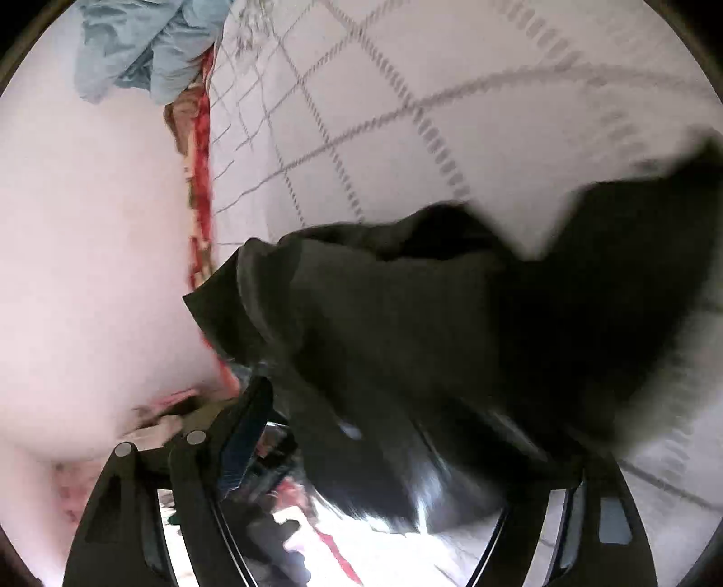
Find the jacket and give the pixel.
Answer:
[452,339]

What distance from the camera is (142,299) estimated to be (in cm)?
102.7

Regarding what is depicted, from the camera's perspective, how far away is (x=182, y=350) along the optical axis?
1.44 m

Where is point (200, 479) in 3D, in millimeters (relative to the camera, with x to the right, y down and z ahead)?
(-45, 51, 57)

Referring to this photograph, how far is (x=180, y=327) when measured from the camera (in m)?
1.31

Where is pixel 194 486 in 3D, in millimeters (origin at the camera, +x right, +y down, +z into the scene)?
(-46, 51, 53)

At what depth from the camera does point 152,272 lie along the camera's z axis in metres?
0.99

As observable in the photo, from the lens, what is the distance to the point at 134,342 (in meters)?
1.13

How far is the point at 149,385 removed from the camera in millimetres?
1383

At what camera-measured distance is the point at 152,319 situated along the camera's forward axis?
1135 mm

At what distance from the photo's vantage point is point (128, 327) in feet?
3.43
